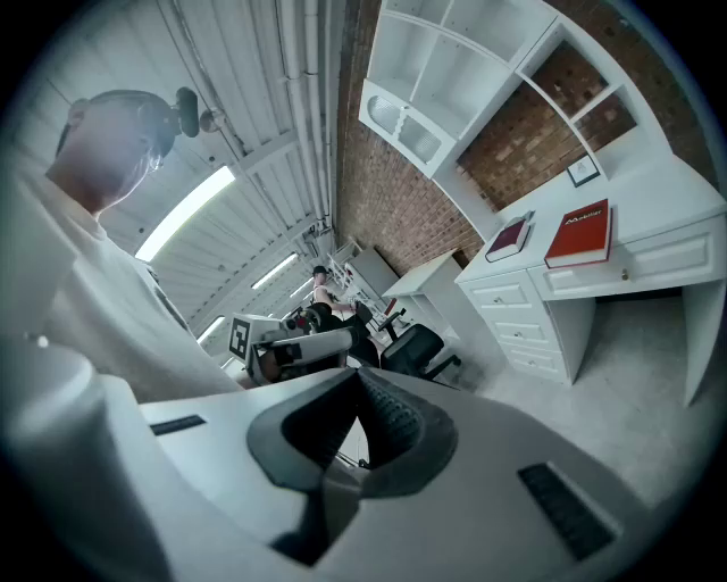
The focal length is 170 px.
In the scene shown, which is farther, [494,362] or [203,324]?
[203,324]

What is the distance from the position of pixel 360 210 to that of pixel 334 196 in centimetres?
62.9

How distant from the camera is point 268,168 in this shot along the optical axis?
5.460 feet

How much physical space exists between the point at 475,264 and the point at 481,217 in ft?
1.151

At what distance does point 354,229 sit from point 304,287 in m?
2.063

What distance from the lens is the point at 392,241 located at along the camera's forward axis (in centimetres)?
235.2

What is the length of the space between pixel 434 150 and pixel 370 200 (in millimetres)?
1406

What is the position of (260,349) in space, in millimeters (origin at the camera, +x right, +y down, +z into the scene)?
(-127, 84, 195)

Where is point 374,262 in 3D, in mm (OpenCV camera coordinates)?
(250, -382, 2871)

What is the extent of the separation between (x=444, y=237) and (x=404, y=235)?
594 millimetres

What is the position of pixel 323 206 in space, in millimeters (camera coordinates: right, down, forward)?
(-612, -1318, 2705)

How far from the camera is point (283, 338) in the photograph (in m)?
0.219

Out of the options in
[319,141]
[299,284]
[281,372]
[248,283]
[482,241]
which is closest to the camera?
[281,372]

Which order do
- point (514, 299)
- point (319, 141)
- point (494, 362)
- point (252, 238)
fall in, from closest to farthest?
point (514, 299), point (494, 362), point (319, 141), point (252, 238)

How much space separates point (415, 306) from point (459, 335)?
0.626 m

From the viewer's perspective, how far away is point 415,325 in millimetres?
1408

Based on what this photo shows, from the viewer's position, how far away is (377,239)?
104.53 inches

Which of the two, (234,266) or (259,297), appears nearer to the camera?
(234,266)

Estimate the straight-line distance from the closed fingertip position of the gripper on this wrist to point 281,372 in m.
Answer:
0.142

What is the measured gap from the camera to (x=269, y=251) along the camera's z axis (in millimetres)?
2994

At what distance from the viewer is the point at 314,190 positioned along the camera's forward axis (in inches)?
82.91

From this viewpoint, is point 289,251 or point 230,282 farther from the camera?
point 289,251

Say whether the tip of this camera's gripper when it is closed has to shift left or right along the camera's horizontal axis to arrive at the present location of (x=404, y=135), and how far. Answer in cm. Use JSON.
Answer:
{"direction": "right", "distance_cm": 26.1}

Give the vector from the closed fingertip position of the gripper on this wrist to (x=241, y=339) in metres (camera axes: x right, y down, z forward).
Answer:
(-0.150, 0.020, 0.089)

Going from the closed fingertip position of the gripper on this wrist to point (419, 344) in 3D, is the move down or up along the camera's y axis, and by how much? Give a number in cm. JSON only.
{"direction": "down", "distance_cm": 35.3}

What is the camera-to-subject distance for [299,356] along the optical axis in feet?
0.586

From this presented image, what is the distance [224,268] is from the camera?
2479 mm
